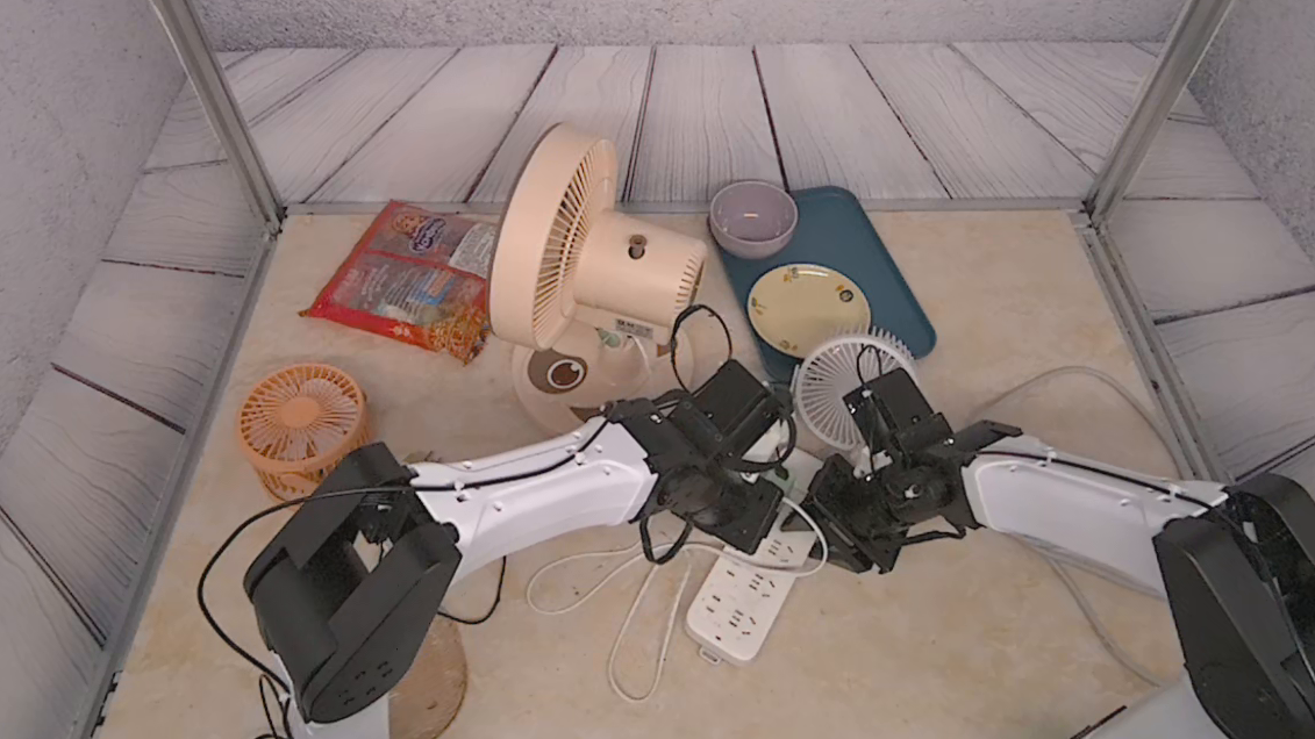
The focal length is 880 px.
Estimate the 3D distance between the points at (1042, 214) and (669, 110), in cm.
55.5
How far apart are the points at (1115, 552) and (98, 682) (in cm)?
92.8
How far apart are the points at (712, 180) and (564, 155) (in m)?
0.438
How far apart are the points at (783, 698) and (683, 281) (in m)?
0.402
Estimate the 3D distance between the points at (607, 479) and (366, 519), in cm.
15.4
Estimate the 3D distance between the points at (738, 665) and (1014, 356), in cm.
51.5
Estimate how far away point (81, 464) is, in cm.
84.7
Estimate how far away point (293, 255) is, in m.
1.224
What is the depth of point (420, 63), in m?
1.097
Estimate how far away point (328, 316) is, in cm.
109.4
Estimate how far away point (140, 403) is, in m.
0.949
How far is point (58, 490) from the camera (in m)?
0.820
